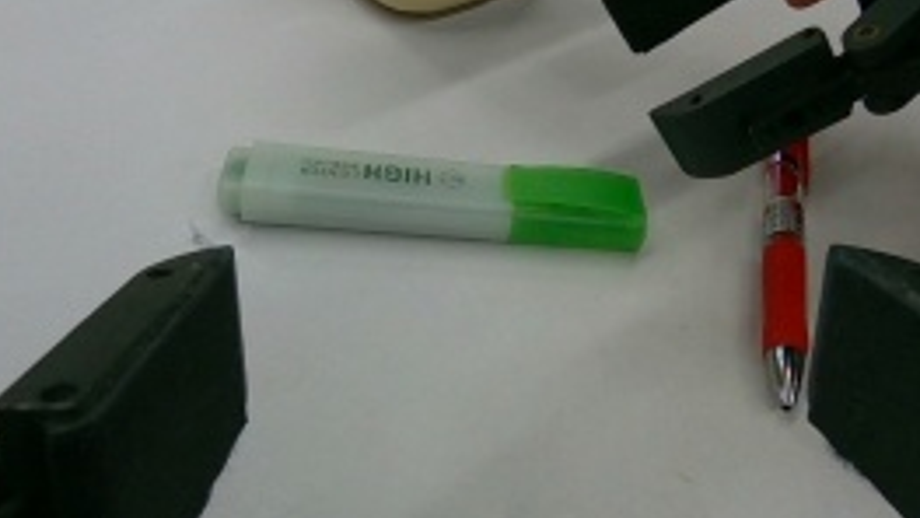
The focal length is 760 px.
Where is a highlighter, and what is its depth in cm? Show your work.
Position in the image: (292, 187)
Endpoints: (221, 180), (647, 213)
Size in the image = sqrt((647 - 221)**2 + (213 - 180)**2) = 427 px
Actual size ~ 12.1 cm
Depth = focal length * actual size / size in the image = 760 * 12.1 / 427 = 21.5 cm
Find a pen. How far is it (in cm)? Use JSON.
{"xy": [781, 358], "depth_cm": 19.4}
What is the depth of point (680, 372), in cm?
19.8
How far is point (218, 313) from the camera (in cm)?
9.1
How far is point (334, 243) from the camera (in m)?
0.21
